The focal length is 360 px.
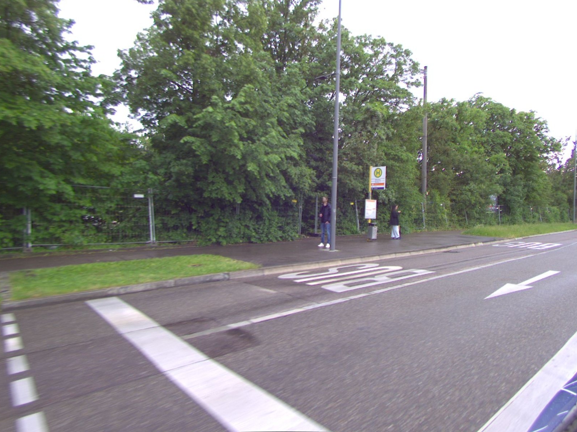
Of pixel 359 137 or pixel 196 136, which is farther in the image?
pixel 359 137

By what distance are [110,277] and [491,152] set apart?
37.2 m

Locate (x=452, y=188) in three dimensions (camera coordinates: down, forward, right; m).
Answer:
(-2.10, 28.34, 12.89)

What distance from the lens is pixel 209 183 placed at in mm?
12543

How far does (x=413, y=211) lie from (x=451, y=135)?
14.2 m

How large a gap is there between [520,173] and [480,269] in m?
31.8

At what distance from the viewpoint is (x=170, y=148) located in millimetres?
13051

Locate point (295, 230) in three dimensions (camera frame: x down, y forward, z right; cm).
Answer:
(64, 1694, 34)

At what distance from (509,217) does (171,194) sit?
34142 millimetres

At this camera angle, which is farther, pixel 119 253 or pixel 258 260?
pixel 119 253

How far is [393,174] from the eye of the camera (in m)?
21.4

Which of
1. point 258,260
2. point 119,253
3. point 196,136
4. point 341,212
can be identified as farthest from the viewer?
point 341,212

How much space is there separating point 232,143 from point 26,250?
6.54 m

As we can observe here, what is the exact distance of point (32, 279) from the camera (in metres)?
7.07

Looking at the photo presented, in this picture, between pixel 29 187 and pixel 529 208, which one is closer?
pixel 29 187

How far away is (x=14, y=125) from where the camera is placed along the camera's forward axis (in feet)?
30.6

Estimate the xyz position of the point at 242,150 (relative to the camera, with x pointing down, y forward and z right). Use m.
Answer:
(-2.13, 12.01, -1.56)

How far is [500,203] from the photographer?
3598cm

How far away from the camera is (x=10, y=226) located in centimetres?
991

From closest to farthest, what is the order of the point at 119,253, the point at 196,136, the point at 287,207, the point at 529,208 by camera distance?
the point at 119,253, the point at 196,136, the point at 287,207, the point at 529,208

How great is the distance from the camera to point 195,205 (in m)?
13.4

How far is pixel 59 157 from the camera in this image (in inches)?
397

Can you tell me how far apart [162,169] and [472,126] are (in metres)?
30.2
